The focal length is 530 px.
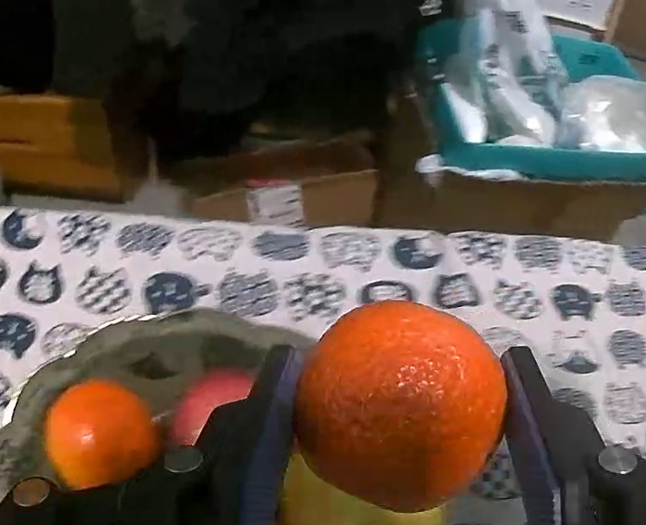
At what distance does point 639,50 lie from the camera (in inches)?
60.85

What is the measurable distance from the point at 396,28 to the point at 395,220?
0.883 feet

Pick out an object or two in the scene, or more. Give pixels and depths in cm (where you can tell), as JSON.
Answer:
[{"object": "yellow apple", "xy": [348, 524], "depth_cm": 20.1}, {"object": "red apple", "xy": [209, 394]}, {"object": "glass fruit bowl", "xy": [47, 392]}]

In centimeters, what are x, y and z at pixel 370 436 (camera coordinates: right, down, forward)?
(0.8, 3.2, 9.4)

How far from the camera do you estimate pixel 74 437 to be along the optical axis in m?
0.250

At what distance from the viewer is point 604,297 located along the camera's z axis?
0.385 m

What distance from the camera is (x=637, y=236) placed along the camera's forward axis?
3.191 feet

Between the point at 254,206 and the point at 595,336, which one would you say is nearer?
the point at 595,336

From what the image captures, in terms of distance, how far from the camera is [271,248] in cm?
38.1

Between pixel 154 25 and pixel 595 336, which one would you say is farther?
pixel 154 25

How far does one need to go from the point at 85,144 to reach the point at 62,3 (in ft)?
0.968

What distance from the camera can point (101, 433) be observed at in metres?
0.254

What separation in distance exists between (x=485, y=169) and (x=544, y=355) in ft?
0.866

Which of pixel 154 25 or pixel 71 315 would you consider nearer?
pixel 71 315

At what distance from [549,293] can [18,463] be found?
39.1cm

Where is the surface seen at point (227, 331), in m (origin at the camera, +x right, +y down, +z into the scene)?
(-0.063, 0.045, 0.343)

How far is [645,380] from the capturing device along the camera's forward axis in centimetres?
34.9

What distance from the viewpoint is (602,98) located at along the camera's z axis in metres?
0.576
